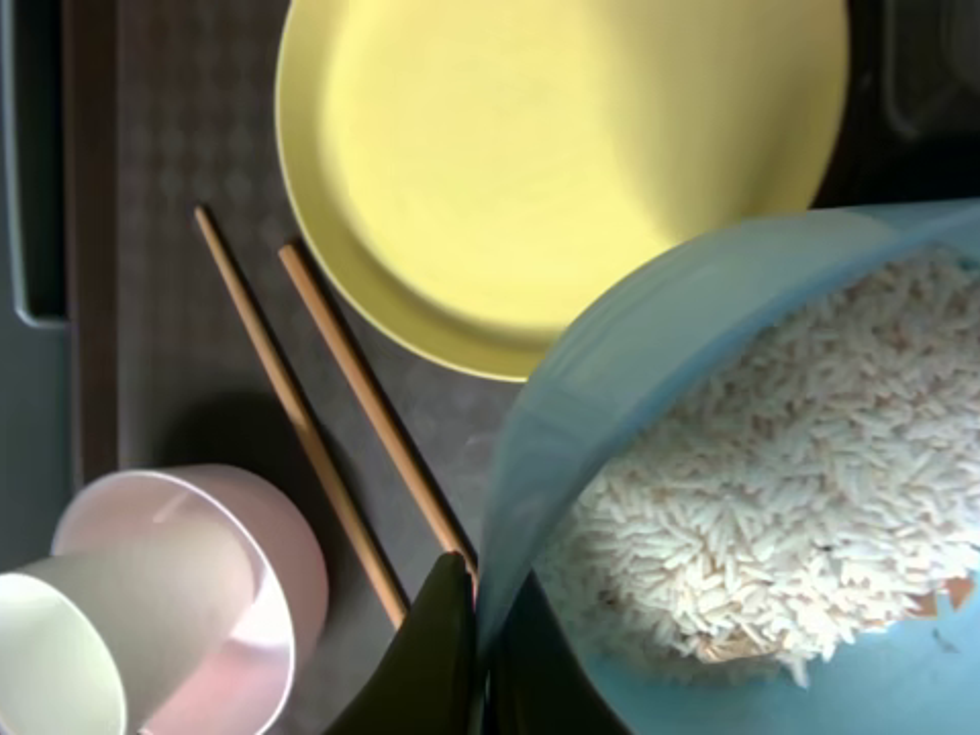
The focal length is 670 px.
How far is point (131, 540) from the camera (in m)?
0.254
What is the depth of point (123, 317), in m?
0.302
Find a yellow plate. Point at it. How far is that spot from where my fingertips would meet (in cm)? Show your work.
Where the fingertips would meet: pixel (472, 607), depth ≈ 9.5 cm
Yellow plate: pixel (527, 139), depth ≈ 23.2 cm
Ahead = object depth - fingertip depth = 23.2 - 9.5 = 13.7 cm
Right of the fingertips ≈ 1.9 cm
Down from the fingertips ≈ -11.3 cm
Straight-line distance = sqrt(ahead^2 + right^2 + down^2) = sqrt(13.7^2 + 1.9^2 + (-11.3)^2) = 17.9 cm
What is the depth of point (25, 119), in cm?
27.0
